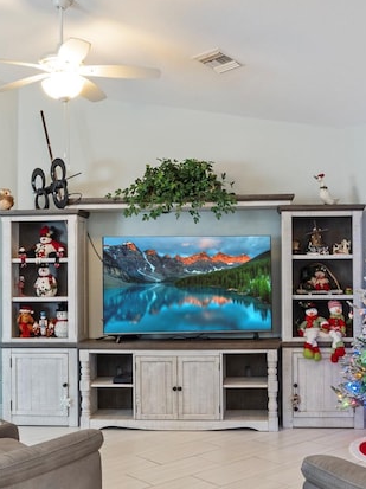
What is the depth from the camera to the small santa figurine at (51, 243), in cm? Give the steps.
Opposite edges: (47, 225), (47, 257)
Actual span parallel to the image plane ~ 28.0 cm
Span in pixels = 257 - 225 = 32 px
Focal length ~ 640 px
Distance = focal length * actual span / span in pixels = 640 * 28.0 / 32 = 560.0 cm
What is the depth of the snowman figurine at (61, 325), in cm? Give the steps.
Opposite edges: (61, 308), (61, 338)
Actual span parallel to the image plane ~ 24.8 cm
Span in pixels = 338 - 308 = 30 px
Distance = focal length * actual span / span in pixels = 640 * 24.8 / 30 = 529.1 cm
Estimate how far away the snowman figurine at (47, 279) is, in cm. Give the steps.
Opposite edges: (45, 264), (45, 297)
Actual span parallel to the image plane ~ 27.7 cm
Span in pixels = 297 - 264 = 33 px
Distance = focal length * actual span / span in pixels = 640 * 27.7 / 33 = 537.2 cm
